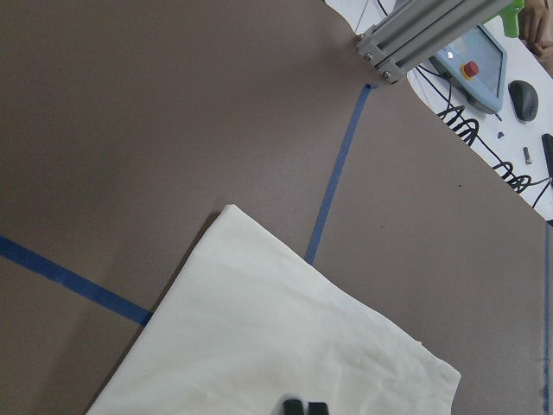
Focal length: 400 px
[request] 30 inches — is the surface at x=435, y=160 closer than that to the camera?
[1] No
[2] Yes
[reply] 2
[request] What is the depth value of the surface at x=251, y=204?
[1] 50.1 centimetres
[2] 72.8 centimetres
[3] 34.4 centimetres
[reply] 3
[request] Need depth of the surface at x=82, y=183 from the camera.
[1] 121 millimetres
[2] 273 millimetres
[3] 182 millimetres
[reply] 2
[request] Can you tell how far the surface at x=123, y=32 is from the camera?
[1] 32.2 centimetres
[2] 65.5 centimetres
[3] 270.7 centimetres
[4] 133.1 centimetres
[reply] 1
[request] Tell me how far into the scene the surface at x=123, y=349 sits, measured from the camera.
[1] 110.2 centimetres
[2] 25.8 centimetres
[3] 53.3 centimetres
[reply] 2
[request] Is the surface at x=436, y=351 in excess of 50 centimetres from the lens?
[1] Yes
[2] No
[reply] 2
